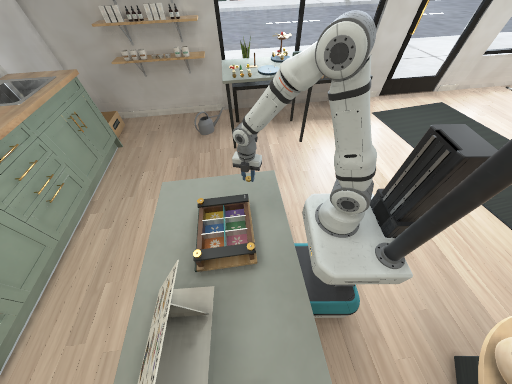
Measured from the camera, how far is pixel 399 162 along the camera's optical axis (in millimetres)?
2266

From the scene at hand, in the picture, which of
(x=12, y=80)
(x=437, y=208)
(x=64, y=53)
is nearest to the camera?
(x=437, y=208)

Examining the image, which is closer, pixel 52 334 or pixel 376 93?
pixel 52 334

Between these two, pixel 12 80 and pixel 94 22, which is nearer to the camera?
pixel 12 80

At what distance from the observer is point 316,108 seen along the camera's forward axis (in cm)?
310.2

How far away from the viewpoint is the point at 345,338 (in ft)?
4.076

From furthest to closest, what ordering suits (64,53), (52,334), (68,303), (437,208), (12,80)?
1. (64,53)
2. (12,80)
3. (68,303)
4. (52,334)
5. (437,208)

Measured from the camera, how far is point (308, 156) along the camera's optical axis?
2.369 metres

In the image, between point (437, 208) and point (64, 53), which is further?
point (64, 53)

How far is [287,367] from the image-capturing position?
0.553 meters

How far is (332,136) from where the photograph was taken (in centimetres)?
261.7

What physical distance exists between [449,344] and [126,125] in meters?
4.062

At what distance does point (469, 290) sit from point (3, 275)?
309.5cm

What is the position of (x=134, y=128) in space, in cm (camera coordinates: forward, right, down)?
(285.3, -177.9, -93.0)

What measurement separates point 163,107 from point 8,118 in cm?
188.7

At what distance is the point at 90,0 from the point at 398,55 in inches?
154.87

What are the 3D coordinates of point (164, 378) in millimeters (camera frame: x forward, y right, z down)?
(542, -255, 519)

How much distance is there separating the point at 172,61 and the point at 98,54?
2.833 feet

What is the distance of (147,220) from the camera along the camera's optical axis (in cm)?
183.9

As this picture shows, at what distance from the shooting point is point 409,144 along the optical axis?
8.091 ft

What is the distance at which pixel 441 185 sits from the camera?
0.510 meters

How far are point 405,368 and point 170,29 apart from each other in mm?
3716

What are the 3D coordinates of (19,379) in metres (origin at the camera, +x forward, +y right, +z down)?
(1.155, -1.402, 1.111)
